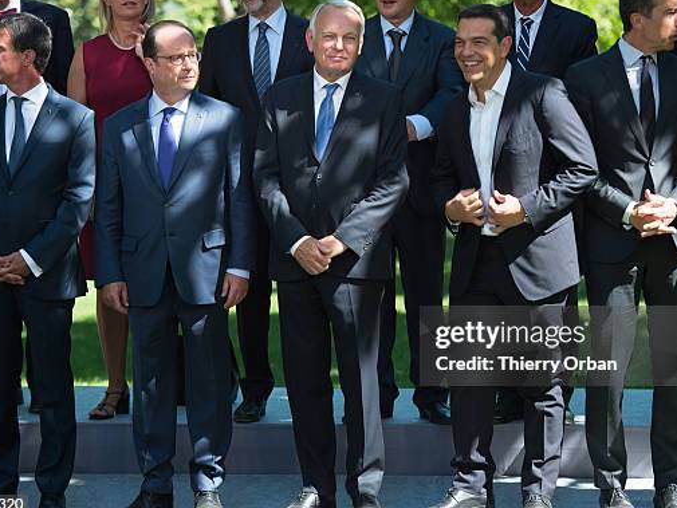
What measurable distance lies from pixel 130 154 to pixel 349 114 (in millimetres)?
1035

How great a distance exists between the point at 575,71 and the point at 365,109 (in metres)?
1.01

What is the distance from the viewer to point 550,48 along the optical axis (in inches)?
305

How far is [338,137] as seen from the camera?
7056mm

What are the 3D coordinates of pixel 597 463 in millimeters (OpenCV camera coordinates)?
(1210, 978, 7152)

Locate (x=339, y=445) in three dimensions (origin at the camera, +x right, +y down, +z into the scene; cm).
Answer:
(1, 99, 793)

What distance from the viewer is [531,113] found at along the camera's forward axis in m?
7.01

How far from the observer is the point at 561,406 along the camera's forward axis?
23.2 ft

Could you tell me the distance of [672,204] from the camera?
22.9 feet

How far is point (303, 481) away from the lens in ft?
24.0

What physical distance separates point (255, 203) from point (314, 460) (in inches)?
49.5

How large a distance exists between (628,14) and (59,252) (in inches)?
113

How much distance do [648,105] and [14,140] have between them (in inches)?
116

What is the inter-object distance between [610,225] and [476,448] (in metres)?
1.21

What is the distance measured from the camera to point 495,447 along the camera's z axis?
7880 millimetres

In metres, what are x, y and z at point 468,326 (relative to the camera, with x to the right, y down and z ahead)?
(0.63, 0.35, 7.37)

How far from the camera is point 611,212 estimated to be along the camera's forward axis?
7.02m

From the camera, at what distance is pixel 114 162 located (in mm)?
7159
